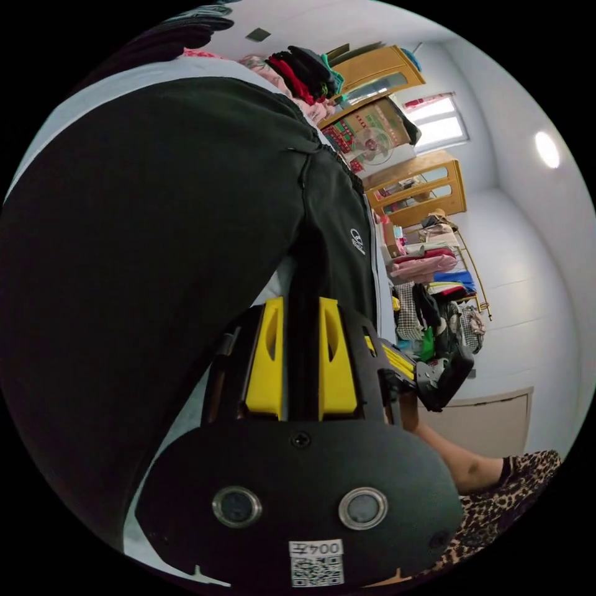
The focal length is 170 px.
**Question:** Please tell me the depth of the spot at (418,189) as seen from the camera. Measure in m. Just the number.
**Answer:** 2.24

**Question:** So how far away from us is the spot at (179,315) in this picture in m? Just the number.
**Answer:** 0.11

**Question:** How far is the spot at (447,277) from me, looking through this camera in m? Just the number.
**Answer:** 1.69

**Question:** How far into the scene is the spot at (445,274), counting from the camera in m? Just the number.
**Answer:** 1.76

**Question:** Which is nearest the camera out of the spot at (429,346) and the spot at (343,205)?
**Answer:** spot at (343,205)

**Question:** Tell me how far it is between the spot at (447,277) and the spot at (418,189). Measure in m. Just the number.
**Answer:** 1.77

